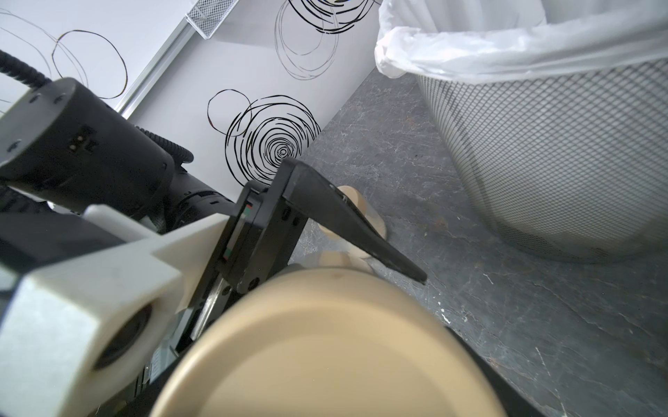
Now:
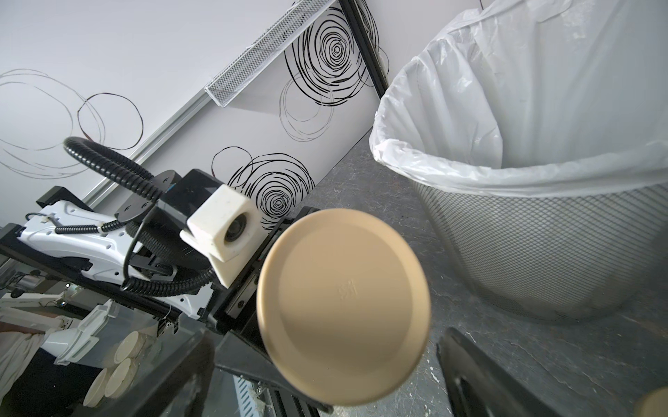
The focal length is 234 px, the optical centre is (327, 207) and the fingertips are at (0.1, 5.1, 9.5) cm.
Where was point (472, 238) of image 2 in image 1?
[501, 160]
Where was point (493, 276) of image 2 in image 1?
[522, 210]
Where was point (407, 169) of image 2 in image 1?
[419, 61]
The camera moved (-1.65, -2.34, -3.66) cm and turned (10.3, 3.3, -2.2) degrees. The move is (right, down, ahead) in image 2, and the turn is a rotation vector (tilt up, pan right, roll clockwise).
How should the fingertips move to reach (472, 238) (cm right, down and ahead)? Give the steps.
Match in image 1: (501, 160)
Lens distortion: small, but non-square pixels can throw off triangulation
Estimated depth ≈ 22.7 cm
Right of the camera ≈ 14.1 cm
Down from the camera ≈ 2.8 cm
Offset = (right, down, depth) − fingertips = (14.1, 2.8, 22.7) − (0.1, 5.1, 9.5) = (14.0, -2.3, 13.2) cm
Would the fingertips close on that exact spot? no
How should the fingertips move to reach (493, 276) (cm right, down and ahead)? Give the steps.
Match in image 1: (522, 210)
Lens distortion: small, but non-square pixels can throw off triangulation
Estimated depth ≈ 26.3 cm
Right of the camera ≈ 18.8 cm
Down from the camera ≈ 7.3 cm
Offset = (right, down, depth) − fingertips = (18.8, 7.3, 26.3) − (0.1, 5.1, 9.5) = (18.7, 2.2, 16.8) cm
Would the fingertips close on that exact spot? no
